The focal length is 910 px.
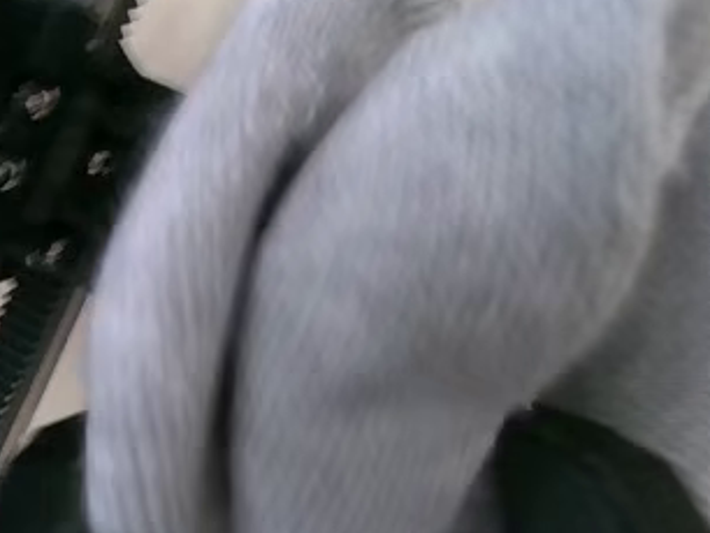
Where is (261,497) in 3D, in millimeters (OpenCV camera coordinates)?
(-8, 18, 71)

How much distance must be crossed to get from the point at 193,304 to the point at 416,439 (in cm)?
2.1

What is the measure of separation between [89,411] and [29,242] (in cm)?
6.3

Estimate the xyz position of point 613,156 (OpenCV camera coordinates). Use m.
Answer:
(0.017, -0.007, 0.063)

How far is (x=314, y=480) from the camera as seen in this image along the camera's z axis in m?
0.071

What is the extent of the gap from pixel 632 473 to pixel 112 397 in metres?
0.041

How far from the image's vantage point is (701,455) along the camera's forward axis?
0.096 metres

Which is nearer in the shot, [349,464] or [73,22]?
[349,464]

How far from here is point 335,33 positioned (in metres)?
0.077

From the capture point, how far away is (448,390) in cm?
7.0

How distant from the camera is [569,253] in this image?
6.5cm

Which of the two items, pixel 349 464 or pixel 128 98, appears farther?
pixel 128 98

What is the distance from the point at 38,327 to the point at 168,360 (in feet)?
0.262

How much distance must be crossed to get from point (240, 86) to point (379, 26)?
0.047 ft

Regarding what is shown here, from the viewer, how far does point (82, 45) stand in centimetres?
11.7

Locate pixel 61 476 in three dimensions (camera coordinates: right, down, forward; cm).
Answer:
(-2.4, 1.7, 7.2)

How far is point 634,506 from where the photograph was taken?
6.9cm

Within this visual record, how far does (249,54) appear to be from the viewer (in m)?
0.076

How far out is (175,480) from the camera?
6.6cm

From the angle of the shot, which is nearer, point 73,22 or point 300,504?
point 300,504
